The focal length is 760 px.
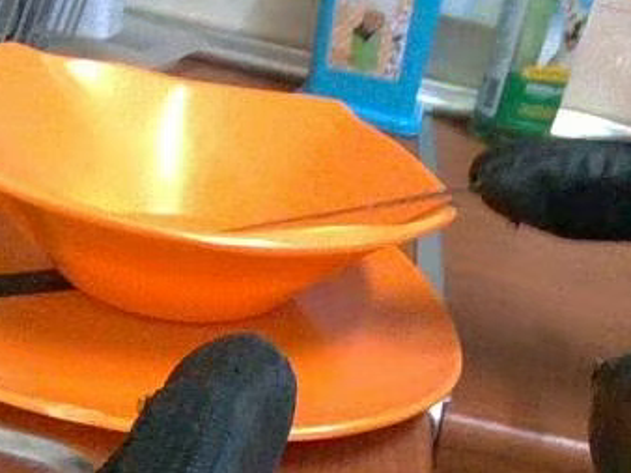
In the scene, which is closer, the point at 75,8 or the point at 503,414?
the point at 503,414

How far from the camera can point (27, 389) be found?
205 mm

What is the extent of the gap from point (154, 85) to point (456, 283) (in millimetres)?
169

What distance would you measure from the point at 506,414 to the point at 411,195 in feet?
0.305

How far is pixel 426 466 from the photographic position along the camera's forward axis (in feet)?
0.769

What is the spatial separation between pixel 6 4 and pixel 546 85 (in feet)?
1.396

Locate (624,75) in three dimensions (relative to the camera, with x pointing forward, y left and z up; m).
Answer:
(0.747, -0.307, 0.159)

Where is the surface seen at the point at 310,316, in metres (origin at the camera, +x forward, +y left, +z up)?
(0.290, 0.002, -0.031)

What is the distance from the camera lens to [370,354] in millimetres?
274

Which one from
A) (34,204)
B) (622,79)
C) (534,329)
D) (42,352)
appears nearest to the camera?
(34,204)

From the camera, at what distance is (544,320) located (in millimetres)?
351

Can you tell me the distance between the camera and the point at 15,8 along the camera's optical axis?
0.542 meters

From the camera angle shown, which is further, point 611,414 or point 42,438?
point 42,438

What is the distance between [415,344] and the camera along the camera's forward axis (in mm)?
281

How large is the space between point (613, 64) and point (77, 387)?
67.3 centimetres

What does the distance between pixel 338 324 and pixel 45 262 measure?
0.111 m

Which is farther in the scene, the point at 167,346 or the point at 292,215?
the point at 292,215

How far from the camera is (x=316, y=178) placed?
0.342 metres

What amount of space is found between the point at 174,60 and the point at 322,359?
489 mm

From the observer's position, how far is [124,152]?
0.342 meters

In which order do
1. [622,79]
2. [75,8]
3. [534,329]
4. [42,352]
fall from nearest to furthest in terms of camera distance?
[42,352], [534,329], [75,8], [622,79]

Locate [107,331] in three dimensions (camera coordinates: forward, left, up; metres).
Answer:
(0.252, 0.068, -0.032)

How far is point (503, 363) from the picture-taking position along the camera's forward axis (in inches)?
12.06
